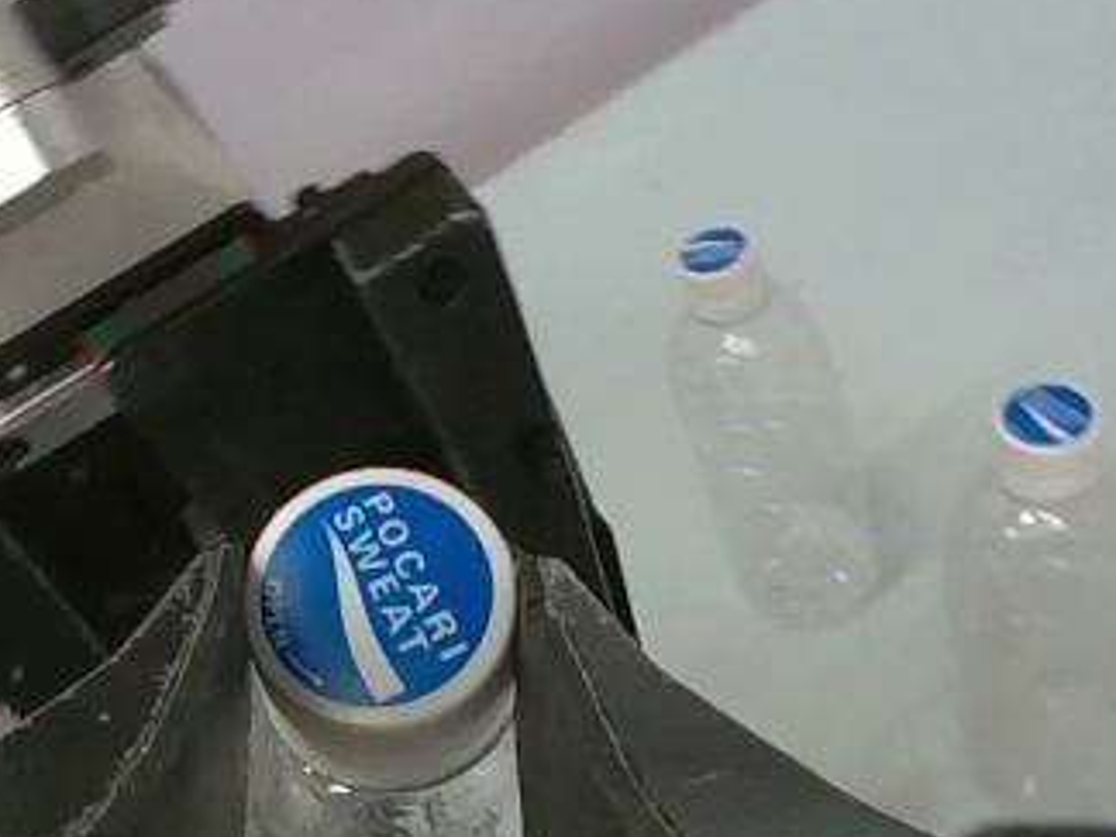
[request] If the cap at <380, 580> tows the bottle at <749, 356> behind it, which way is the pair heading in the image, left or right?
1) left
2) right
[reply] 1) left
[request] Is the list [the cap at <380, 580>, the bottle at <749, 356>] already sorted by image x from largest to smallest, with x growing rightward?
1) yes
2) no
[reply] 2) no
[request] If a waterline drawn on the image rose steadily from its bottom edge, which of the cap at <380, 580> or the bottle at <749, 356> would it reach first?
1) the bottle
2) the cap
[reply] 2) the cap
